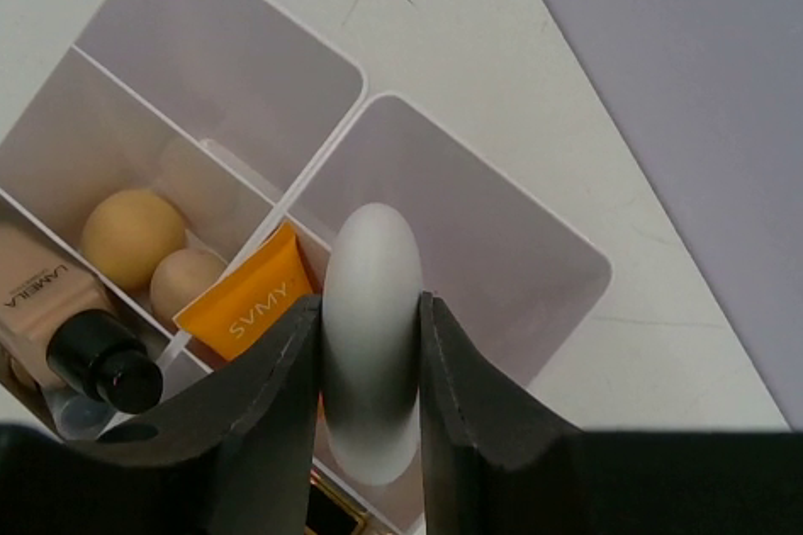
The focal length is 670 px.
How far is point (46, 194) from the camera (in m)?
0.260
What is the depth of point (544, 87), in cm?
39.1
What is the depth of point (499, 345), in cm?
23.6
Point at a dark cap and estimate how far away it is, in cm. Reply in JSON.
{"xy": [95, 352], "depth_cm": 19.8}
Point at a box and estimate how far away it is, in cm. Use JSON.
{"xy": [192, 92], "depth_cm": 28.4}
